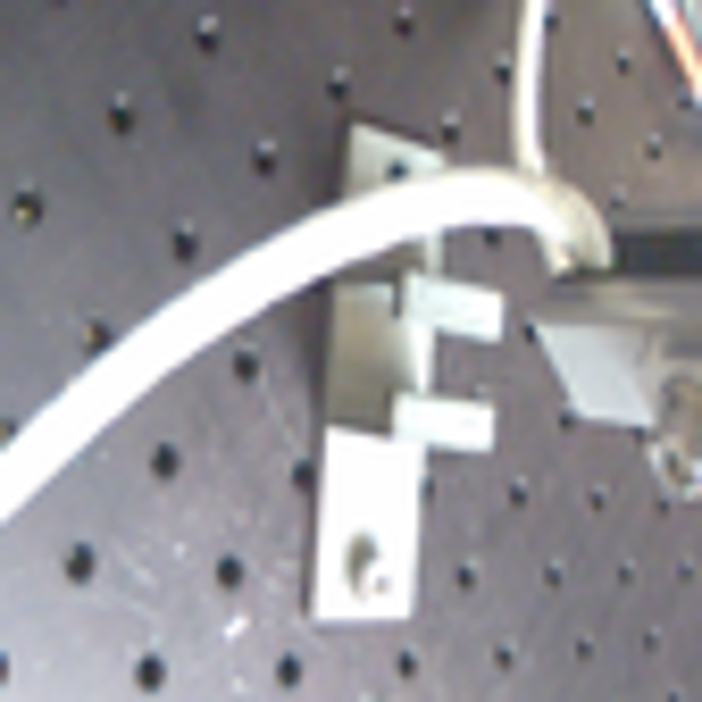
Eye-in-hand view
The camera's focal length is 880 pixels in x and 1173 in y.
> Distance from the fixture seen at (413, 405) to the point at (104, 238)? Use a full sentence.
The vector from the point at (104, 238) to the fixture seen at (413, 405) has a length of 0.070 m.
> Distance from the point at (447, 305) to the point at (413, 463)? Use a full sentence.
The vector from the point at (413, 463) to the point at (447, 305) has a length of 0.042 m.
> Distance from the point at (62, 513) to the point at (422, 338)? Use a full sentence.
The vector from the point at (422, 338) to the point at (62, 513) has a length of 0.094 m.
